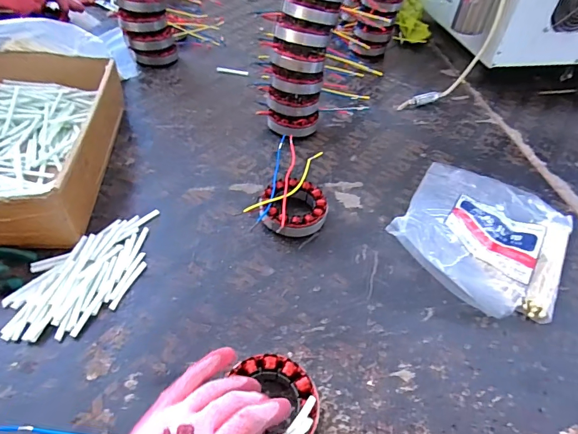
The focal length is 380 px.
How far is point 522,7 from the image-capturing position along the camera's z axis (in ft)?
2.313

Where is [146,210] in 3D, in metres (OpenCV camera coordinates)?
(-0.185, -0.008, 0.498)

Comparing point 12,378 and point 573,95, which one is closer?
point 12,378

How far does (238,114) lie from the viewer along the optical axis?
68.0 centimetres

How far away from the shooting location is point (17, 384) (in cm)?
34.7

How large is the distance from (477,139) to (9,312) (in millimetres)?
718

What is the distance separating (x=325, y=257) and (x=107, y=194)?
0.993 ft

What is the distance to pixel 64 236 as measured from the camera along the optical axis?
1.418ft

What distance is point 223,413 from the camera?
27.5 cm

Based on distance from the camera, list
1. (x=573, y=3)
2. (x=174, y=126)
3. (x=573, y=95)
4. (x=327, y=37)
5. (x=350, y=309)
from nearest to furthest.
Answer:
(x=350, y=309) → (x=327, y=37) → (x=174, y=126) → (x=573, y=3) → (x=573, y=95)

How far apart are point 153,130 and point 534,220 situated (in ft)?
1.912

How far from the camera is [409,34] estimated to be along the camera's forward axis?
3.021ft

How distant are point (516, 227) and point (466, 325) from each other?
0.177 m

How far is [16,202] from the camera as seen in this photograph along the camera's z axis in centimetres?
37.7

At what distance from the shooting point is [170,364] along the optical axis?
1.225 feet

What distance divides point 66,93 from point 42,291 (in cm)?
34.2

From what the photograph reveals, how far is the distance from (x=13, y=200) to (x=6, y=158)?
20.4 cm

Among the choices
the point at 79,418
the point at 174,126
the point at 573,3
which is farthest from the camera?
the point at 573,3

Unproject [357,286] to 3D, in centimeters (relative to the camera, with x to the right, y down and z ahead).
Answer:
(8.1, 8.2, 45.2)

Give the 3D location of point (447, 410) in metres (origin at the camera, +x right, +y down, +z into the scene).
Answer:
(0.149, 0.182, 0.362)

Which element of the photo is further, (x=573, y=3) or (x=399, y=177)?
(x=573, y=3)

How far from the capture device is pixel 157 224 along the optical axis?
0.486 m

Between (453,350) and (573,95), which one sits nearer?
(453,350)
